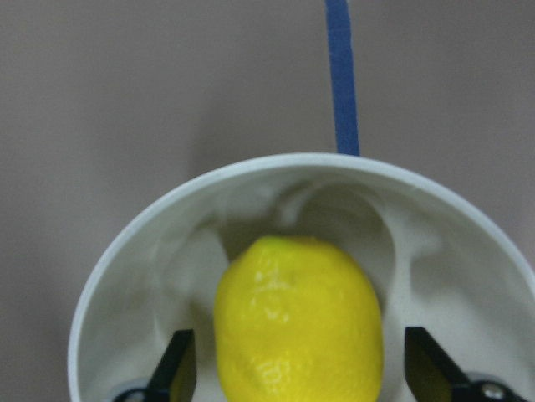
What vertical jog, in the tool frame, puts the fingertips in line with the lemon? Up 0.021 m
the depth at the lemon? Roughly 0.138 m
